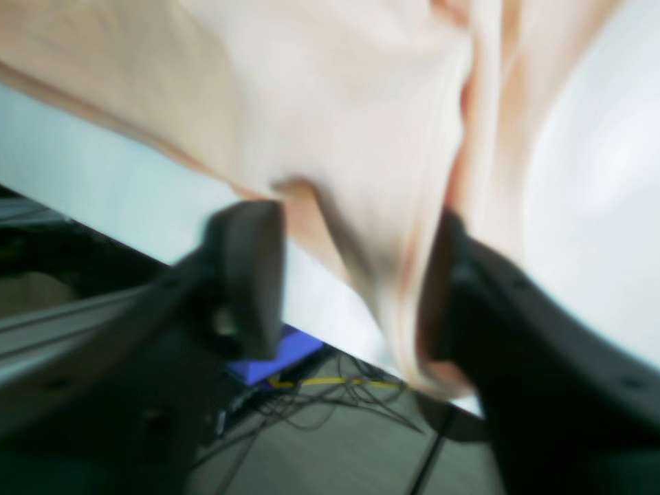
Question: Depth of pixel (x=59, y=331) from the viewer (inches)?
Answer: It's roughly 10.0 inches from the lens.

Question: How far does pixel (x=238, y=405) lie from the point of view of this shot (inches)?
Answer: Estimated at 30.3 inches.

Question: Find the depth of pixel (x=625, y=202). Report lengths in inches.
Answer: Close to 4.5 inches.

